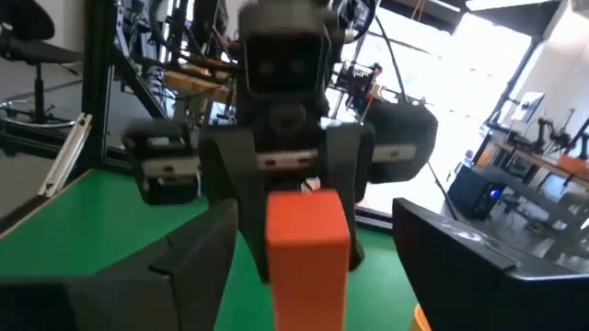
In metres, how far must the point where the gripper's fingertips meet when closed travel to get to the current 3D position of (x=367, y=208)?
0.63

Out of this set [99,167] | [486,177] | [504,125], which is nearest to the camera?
[99,167]

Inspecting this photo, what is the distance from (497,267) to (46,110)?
9.746 ft

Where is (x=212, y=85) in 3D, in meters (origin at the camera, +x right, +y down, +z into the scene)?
(-0.397, -0.382, 1.474)

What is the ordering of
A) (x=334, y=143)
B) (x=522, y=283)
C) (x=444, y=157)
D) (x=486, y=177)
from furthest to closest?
1. (x=444, y=157)
2. (x=486, y=177)
3. (x=334, y=143)
4. (x=522, y=283)

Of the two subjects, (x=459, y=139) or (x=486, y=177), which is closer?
(x=486, y=177)

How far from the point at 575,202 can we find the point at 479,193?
0.74 meters

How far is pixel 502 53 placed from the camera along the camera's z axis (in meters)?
3.89

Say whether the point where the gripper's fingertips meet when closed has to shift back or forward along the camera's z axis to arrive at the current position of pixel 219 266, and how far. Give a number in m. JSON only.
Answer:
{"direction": "back", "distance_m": 0.024}

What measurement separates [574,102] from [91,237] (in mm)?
4351

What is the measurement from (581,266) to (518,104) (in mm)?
1816

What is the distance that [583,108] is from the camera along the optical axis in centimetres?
308.9

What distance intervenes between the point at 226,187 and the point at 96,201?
42.3 centimetres

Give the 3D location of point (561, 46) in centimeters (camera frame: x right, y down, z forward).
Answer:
(318.6, -138.4, 351.2)

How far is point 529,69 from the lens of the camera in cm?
370.7

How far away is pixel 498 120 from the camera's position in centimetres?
366.8

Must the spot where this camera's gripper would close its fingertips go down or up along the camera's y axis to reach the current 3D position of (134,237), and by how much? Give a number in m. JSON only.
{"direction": "down", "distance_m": 0.089}

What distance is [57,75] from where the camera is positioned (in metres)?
2.84

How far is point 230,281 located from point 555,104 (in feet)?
13.98

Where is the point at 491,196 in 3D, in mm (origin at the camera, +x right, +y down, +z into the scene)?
(2068, 342, 3084)

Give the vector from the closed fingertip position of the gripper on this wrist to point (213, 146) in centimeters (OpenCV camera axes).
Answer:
(-5.4, -2.8, 5.7)

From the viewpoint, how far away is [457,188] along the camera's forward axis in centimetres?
334.0

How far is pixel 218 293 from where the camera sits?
0.283 feet

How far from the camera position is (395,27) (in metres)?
3.98

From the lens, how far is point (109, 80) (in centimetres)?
50.7

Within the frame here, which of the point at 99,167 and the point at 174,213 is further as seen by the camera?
the point at 99,167

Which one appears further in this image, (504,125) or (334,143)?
(504,125)
